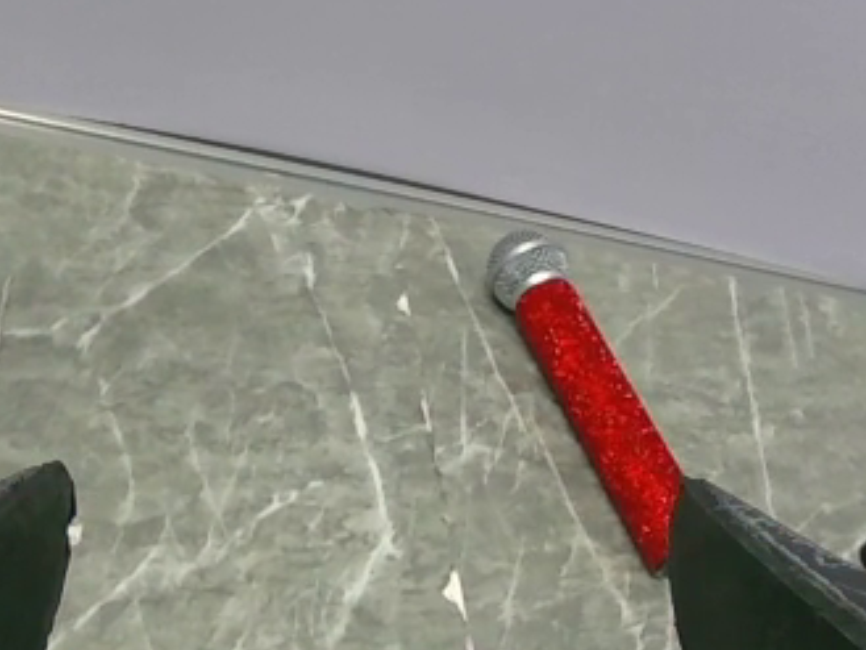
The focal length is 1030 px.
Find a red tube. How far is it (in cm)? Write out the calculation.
Pixel: (625, 446)
Opposite edges: (579, 436), (642, 402)
Size in pixels = √((642 − 579)² + (436 − 402)²) = 72 px
Actual size ≈ 3.9 cm
Distance = focal length × actual size / size in pixels = 1030 × 3.9 / 72 = 55.8 cm
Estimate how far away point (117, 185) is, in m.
0.61
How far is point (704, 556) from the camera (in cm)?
13.0
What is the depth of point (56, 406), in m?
0.49
